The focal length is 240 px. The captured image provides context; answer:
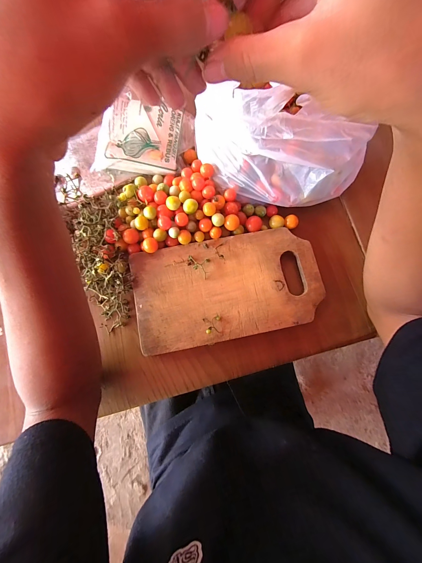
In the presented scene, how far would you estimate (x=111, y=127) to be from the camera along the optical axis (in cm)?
34.0

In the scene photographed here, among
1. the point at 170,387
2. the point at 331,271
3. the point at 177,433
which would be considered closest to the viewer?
the point at 170,387

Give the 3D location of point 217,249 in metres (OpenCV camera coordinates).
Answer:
(0.009, -0.044, 0.331)

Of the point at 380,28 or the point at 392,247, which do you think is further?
the point at 392,247

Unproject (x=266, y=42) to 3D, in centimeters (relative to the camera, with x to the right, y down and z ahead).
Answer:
(2.7, -11.6, 11.8)

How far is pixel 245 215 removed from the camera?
35.1 cm

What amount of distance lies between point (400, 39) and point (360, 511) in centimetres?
30.3

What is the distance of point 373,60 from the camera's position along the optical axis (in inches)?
3.92

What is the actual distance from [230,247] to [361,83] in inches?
9.15

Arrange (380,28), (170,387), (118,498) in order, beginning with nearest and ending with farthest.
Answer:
(380,28), (170,387), (118,498)

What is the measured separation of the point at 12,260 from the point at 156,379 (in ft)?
0.735

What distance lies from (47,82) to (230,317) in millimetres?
266

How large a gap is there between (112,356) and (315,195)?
1.104 feet

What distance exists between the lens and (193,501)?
0.819 ft

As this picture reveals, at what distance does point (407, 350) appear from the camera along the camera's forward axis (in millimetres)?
238

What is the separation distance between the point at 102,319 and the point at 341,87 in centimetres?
31.9

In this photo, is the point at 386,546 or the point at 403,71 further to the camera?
the point at 386,546

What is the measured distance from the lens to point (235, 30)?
0.440 feet

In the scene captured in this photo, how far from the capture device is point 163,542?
8.77 inches

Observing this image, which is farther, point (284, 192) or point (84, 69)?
point (284, 192)

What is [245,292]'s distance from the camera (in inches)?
12.67

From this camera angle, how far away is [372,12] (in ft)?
0.305

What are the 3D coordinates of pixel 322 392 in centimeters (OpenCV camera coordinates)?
(46.9, 46.4, 102.0)
